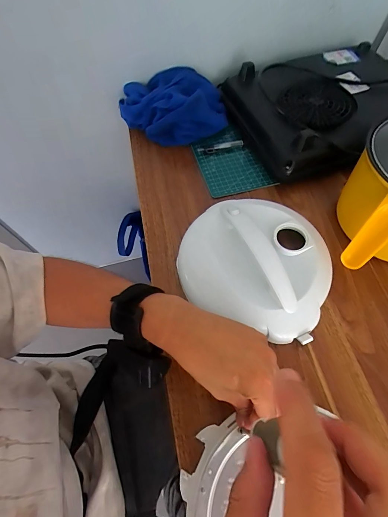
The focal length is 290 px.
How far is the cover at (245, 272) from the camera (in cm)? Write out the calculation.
Edge pixels: (177, 271), (333, 271)
Actual size ≈ 20.7 cm
Size in the image = 333 - 177 = 156 px
Depth = focal length * actual size / size in the image = 290 * 20.7 / 156 = 38.5 cm
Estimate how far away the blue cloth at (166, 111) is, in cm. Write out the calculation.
Edge pixels: (127, 125), (219, 93)
Actual size ≈ 18.5 cm
Size in the image = sqrt((219 - 127)^2 + (125 - 93)^2) = 97 px
Depth = focal length * actual size / size in the image = 290 * 18.5 / 97 = 55.3 cm
